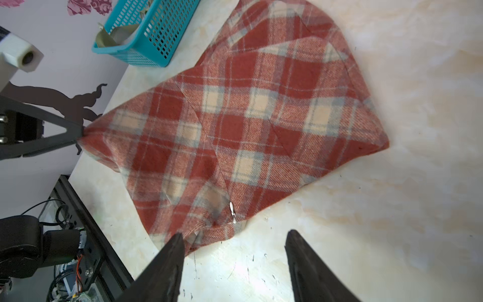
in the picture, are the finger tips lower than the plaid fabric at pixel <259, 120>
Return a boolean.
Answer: true
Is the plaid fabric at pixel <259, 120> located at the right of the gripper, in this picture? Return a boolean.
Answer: true
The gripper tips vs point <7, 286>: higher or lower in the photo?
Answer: higher
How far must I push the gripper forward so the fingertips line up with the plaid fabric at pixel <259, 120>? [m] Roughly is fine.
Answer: 0.18
